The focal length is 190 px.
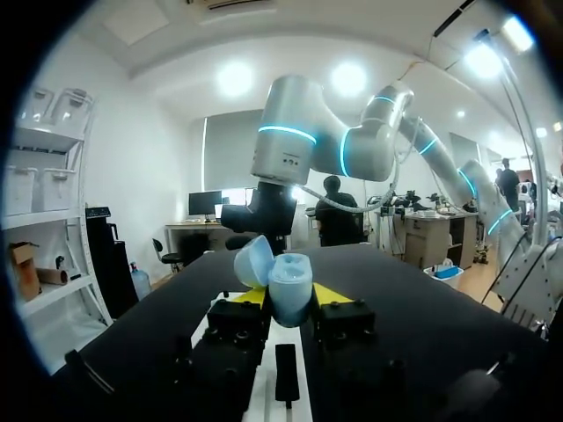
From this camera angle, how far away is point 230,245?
1.840 metres

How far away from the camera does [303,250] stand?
72.7cm

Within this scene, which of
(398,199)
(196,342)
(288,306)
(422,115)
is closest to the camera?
(288,306)

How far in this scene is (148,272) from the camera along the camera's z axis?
168.2cm

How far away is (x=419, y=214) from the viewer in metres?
1.534

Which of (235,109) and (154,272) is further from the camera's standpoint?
(235,109)

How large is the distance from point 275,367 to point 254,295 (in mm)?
135

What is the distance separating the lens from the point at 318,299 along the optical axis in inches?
3.91

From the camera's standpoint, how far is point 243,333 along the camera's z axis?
2.84 inches

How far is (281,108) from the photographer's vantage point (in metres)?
0.243

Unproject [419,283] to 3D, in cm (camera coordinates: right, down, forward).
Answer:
(28.7, 15.2, 31.7)

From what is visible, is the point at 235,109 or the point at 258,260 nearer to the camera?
the point at 258,260

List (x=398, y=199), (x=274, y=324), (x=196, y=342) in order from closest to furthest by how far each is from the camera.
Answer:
1. (x=196, y=342)
2. (x=274, y=324)
3. (x=398, y=199)

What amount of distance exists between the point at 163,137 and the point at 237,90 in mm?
1218

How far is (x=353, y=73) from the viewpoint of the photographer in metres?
1.673

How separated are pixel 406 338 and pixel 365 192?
294.1 centimetres

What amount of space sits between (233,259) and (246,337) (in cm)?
59.0

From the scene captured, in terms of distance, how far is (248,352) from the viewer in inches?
2.41

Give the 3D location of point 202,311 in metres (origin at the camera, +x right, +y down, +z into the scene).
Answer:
(-0.160, 0.177, 0.279)

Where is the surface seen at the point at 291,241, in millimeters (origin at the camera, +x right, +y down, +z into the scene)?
(24, 378, 2658)

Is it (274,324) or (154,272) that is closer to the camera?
(274,324)

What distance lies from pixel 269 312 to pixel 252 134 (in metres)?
2.954

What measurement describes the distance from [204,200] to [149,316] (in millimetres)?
2483
